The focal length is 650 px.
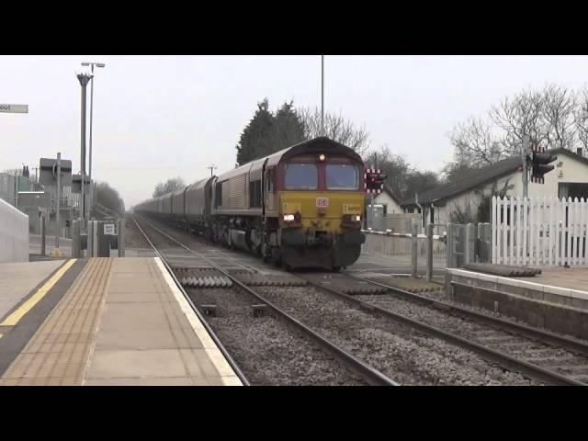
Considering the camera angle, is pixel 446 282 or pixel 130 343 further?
pixel 446 282

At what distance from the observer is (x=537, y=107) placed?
164 ft

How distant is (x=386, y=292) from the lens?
45.0 ft

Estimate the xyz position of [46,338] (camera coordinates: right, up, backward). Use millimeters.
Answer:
(-2530, -1206, -6594)

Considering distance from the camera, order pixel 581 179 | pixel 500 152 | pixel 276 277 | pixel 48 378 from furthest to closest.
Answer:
1. pixel 500 152
2. pixel 581 179
3. pixel 276 277
4. pixel 48 378

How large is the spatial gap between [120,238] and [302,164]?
20.8 feet

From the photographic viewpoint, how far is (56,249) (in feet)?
68.6

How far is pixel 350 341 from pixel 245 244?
12911mm

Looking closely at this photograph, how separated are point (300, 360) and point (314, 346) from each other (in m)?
0.76

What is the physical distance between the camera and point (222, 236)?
87.5 ft

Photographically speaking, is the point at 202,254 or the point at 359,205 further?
the point at 202,254

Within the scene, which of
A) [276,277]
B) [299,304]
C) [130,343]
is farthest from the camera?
[276,277]

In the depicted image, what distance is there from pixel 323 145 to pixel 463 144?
41.6m

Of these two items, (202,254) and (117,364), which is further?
(202,254)

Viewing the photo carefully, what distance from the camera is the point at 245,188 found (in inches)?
810

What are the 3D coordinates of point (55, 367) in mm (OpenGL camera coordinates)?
(-1982, -1226, -5363)

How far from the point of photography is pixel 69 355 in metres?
5.86

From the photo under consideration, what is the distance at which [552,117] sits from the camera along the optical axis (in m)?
50.3

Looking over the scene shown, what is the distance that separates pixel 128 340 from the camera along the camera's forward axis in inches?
263

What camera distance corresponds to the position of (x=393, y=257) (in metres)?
23.6

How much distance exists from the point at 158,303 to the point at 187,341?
2595mm

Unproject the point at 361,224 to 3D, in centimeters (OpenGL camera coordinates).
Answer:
(178, -11, -1705)

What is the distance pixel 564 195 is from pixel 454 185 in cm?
1011
